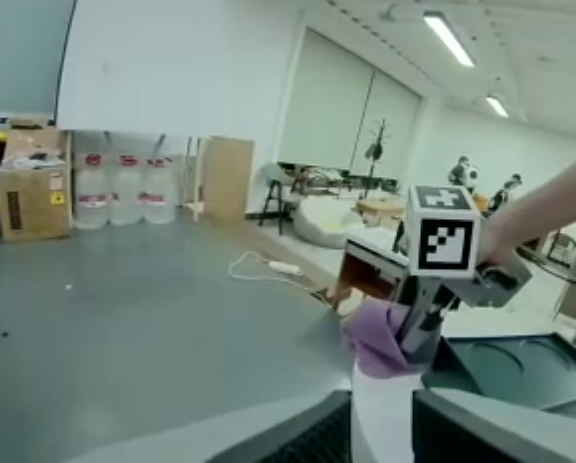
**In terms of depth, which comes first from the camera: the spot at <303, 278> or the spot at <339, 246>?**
spot at <303, 278>

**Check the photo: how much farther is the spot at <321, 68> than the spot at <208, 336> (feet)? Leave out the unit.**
8.2

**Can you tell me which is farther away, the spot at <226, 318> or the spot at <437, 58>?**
spot at <437, 58>

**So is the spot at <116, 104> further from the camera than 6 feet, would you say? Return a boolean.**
True

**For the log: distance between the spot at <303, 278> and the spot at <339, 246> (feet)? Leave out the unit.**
4.1

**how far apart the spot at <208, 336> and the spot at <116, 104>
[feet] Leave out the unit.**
7.4

